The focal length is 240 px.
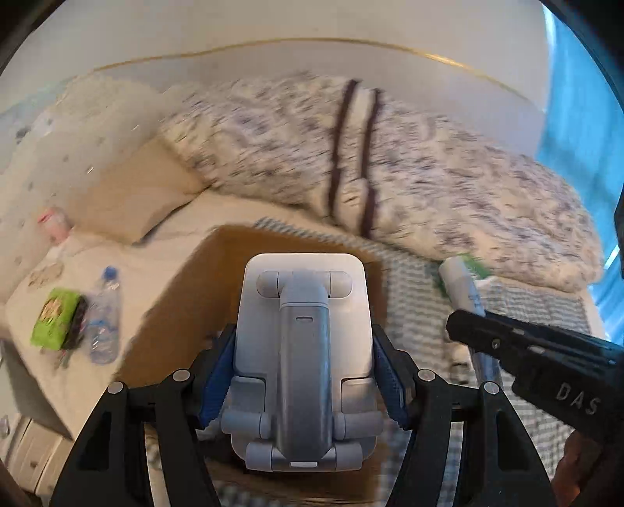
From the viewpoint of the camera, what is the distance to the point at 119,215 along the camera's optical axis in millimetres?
504

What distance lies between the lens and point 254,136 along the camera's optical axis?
23.26 inches

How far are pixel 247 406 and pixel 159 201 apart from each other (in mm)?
641

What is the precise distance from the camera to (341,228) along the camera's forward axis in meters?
0.58

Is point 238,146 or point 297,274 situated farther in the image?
point 238,146

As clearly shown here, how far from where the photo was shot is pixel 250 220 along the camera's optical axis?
23.87 inches

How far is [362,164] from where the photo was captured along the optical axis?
658mm

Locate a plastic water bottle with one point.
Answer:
[103,312]

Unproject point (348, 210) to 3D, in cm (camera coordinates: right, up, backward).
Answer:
(10.0, 12.7, -52.3)

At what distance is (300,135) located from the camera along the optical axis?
0.68 metres

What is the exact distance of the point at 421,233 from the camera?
48.6 cm

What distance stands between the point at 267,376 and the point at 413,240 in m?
0.48

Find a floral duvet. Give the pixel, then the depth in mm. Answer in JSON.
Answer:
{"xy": [390, 164], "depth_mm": 645}

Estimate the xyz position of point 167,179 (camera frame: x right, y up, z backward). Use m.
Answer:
(-0.418, 0.266, -0.618)

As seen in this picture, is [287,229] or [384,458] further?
[287,229]

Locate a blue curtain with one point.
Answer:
(581, 117)

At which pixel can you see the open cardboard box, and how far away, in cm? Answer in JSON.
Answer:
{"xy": [187, 296], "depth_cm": 26.3}

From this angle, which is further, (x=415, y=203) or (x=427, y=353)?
(x=415, y=203)

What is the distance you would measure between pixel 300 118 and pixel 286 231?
0.41m

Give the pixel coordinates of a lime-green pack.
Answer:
(55, 318)

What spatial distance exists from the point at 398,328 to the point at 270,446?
36.0 centimetres

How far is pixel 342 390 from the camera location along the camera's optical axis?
0.10m
